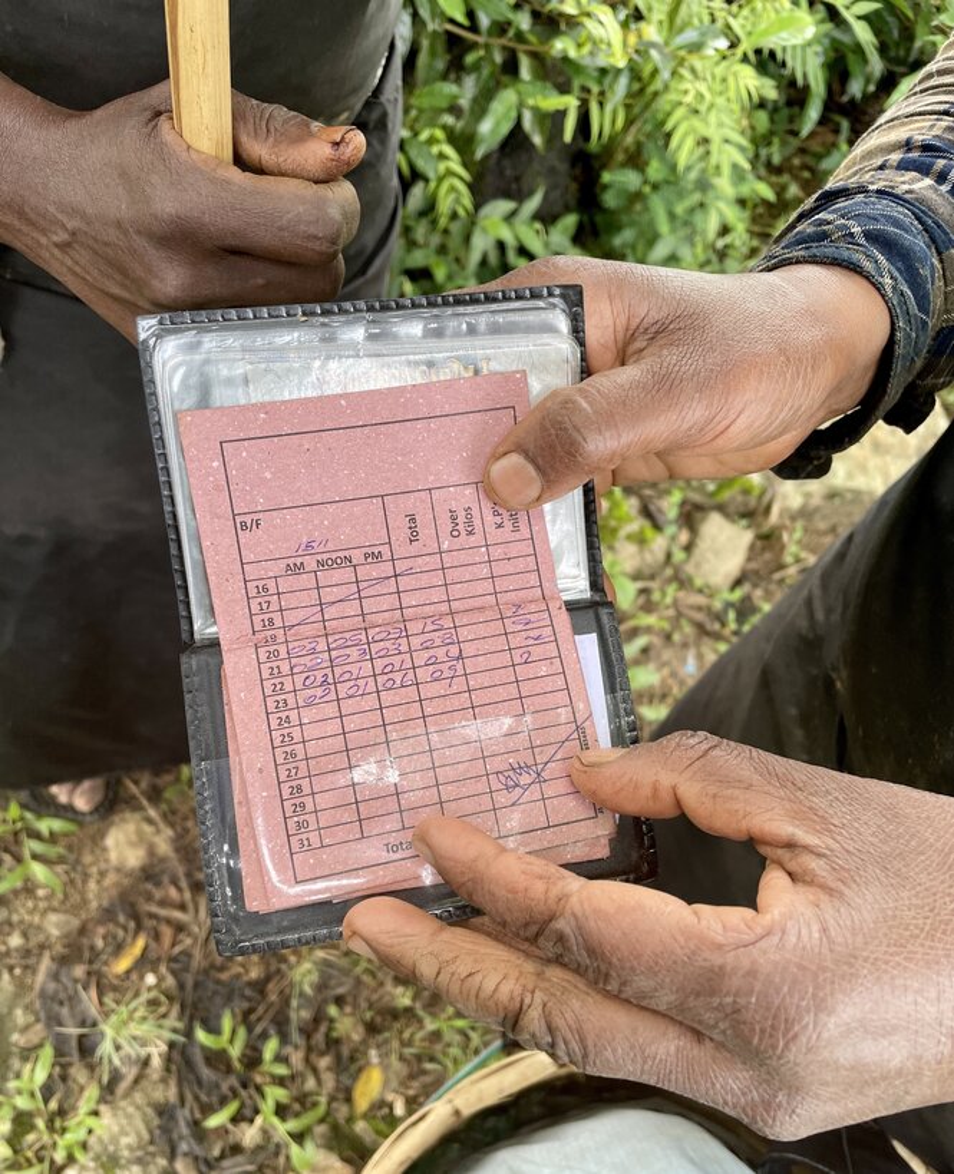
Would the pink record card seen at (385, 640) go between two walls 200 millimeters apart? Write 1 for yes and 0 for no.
1
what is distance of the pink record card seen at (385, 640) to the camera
approximately 36.9 centimeters
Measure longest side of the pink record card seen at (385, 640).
approximately 14.6 centimeters
